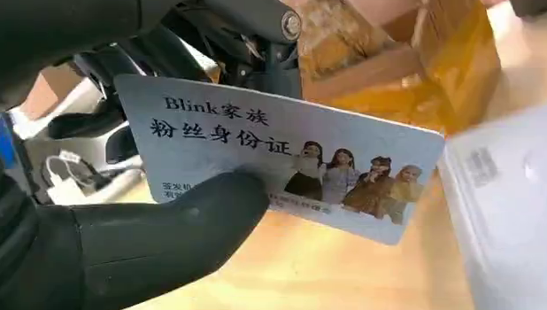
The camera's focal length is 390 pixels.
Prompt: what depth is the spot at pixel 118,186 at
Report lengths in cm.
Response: 71.2 cm

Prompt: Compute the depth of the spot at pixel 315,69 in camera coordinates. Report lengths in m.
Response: 0.235 m

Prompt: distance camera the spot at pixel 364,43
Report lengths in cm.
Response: 21.8 cm

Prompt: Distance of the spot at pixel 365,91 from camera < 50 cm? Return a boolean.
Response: true

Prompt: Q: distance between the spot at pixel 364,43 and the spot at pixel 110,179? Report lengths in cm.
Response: 64.8 cm

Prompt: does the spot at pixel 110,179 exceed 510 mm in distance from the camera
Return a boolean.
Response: true

